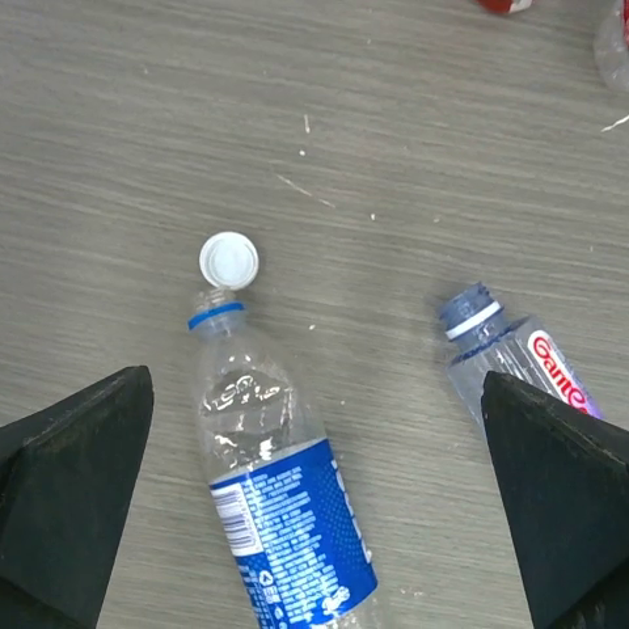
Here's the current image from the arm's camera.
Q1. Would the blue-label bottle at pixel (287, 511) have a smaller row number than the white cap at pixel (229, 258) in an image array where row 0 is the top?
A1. no

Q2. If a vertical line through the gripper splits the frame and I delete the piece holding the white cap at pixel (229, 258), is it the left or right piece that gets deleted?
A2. left

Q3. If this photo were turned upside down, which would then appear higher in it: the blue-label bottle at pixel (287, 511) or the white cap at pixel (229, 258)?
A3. the blue-label bottle

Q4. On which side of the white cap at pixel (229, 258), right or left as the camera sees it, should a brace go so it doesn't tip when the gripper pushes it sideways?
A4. left

